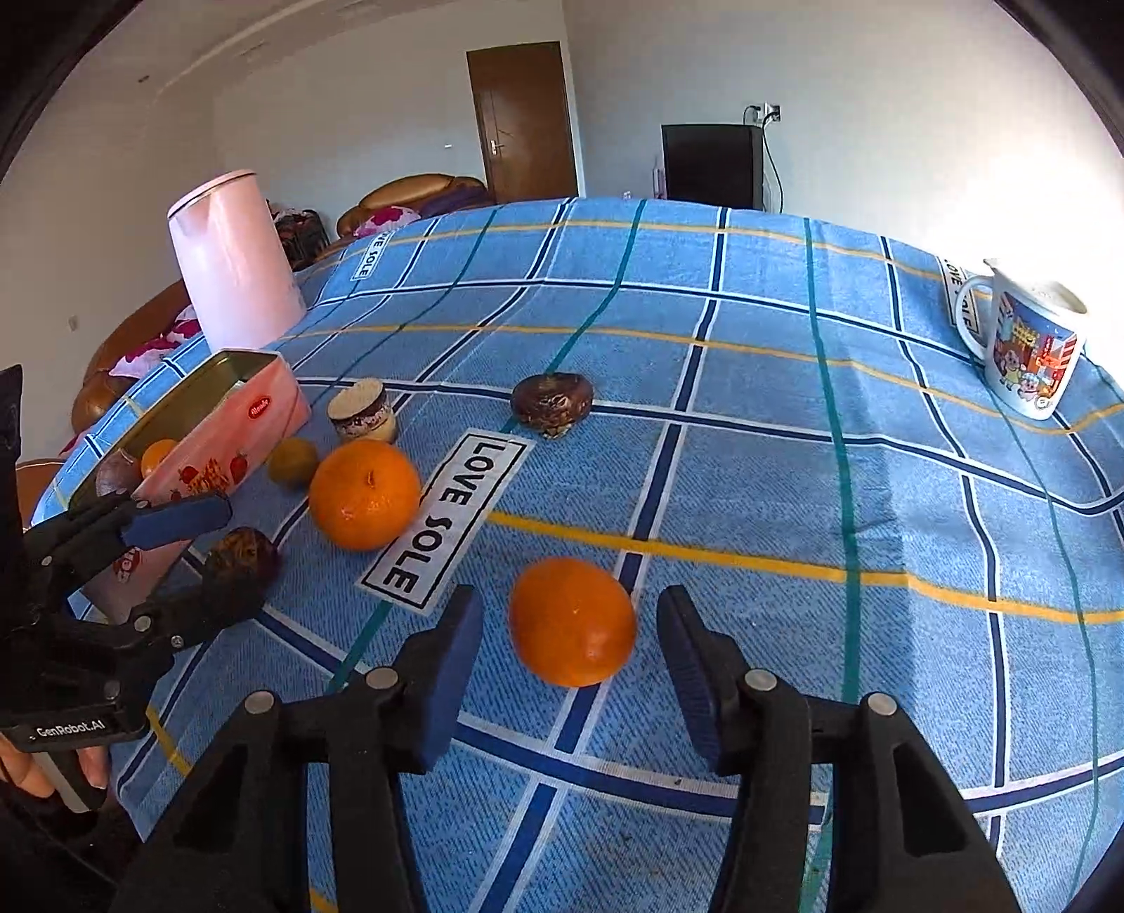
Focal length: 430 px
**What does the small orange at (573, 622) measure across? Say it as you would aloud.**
three centimetres

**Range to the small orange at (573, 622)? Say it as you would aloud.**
ten centimetres

